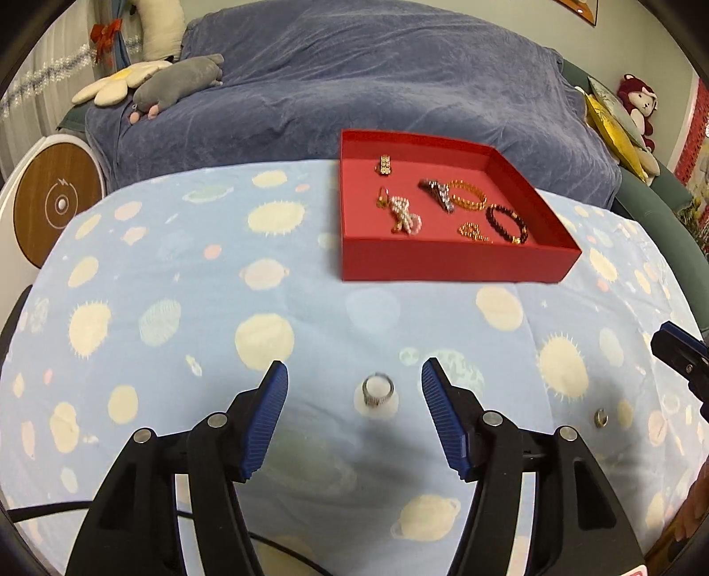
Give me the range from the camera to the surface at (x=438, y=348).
8 in
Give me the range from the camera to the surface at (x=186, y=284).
8 in
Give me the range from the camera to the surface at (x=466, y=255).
8 in
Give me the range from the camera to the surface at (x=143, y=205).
11 in
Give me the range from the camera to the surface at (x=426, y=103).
26 in
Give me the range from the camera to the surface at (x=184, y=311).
8 in
